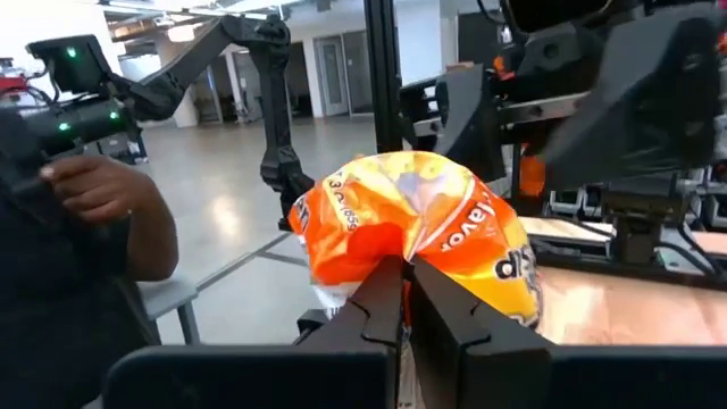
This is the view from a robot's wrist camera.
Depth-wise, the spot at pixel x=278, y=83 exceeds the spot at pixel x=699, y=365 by 61.9 centimeters.
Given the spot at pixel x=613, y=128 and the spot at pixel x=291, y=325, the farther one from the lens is the spot at pixel x=291, y=325.
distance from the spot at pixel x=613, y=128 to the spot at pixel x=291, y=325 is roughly 179.0 centimeters
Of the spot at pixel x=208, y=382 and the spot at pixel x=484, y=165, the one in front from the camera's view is the spot at pixel x=208, y=382.
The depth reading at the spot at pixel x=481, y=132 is 17.4 centimeters.
